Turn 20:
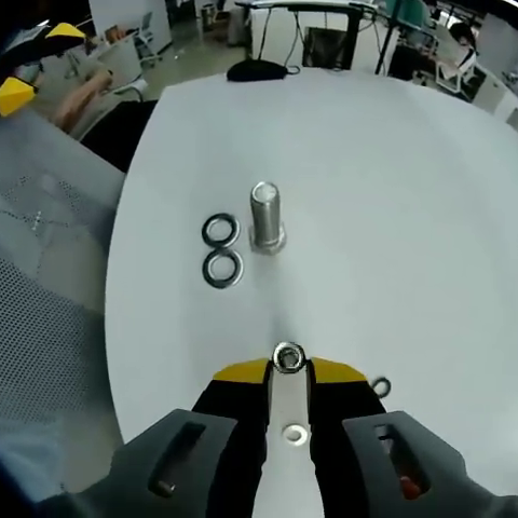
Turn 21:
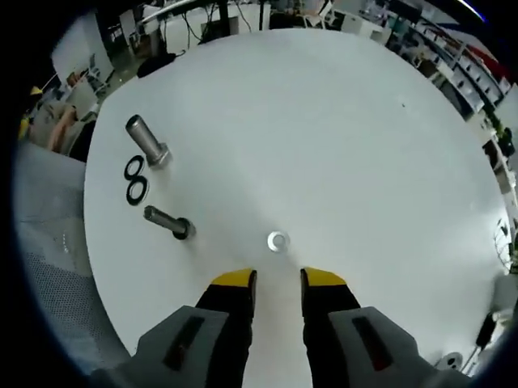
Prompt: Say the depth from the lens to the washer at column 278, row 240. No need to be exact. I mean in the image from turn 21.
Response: 6 in or so.

